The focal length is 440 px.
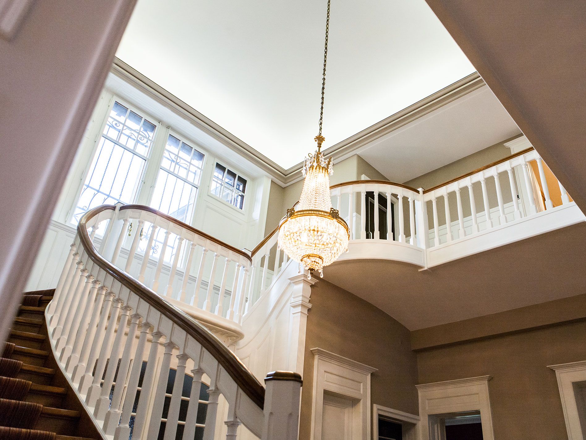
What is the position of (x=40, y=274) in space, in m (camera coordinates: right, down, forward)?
(-3.27, 0.70, 5.64)

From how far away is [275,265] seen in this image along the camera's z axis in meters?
5.42

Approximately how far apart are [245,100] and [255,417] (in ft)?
22.7

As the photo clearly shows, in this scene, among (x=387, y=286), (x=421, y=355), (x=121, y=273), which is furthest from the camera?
(x=421, y=355)

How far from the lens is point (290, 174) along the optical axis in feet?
30.0

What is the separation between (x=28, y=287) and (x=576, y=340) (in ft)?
22.6

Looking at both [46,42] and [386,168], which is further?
[386,168]

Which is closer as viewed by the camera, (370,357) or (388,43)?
(370,357)

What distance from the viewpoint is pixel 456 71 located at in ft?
23.1

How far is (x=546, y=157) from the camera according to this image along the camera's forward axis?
2.64m

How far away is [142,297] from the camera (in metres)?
2.54

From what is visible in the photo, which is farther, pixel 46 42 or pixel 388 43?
pixel 388 43

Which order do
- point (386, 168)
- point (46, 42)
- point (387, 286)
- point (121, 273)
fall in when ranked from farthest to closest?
point (386, 168), point (387, 286), point (121, 273), point (46, 42)

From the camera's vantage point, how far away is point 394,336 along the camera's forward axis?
6.27 m

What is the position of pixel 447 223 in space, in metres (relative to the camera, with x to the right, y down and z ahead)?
(1.76, 0.04, 4.99)

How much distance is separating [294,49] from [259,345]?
460 cm

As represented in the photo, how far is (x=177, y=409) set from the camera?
203cm

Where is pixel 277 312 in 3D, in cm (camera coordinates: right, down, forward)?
(-19, 110, 521)

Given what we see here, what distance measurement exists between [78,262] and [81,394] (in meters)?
1.23

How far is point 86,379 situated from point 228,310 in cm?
241

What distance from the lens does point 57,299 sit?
3783mm

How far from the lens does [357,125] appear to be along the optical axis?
8.33 m

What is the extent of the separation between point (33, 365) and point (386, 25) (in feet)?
20.0
